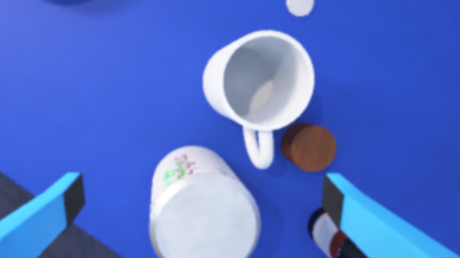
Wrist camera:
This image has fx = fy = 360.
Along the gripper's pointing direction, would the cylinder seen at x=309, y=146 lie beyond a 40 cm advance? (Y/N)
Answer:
N
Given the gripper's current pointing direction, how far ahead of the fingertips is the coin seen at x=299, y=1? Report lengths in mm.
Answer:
195 mm
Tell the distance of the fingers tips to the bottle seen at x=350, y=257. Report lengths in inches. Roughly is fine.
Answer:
7 in
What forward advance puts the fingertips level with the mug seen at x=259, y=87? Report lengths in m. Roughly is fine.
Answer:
0.18 m
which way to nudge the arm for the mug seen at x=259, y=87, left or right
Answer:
right
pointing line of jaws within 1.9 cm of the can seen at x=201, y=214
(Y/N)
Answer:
N
